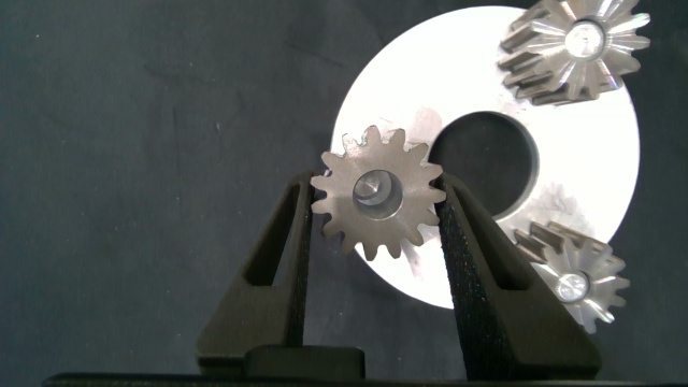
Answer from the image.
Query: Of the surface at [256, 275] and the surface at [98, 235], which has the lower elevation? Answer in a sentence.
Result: It's the surface at [98, 235].
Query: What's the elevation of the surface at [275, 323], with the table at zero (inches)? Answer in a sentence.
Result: Its height is 4.1 inches.
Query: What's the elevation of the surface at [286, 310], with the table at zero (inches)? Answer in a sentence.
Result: Its height is 4.0 inches.
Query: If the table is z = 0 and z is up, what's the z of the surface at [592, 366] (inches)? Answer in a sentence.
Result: Its height is 4.3 inches.
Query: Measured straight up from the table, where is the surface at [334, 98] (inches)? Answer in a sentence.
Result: Its height is 0.0 inches.
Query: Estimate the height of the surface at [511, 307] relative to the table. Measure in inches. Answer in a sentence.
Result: Its height is 3.9 inches.
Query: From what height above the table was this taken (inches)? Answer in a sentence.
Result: It's 6.6 inches up.
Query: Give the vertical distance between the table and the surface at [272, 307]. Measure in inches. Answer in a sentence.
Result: It's 4.0 inches up.
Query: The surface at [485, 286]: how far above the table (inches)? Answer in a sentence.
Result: It's 3.7 inches up.
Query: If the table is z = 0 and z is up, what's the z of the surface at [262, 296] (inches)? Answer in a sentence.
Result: Its height is 3.9 inches.
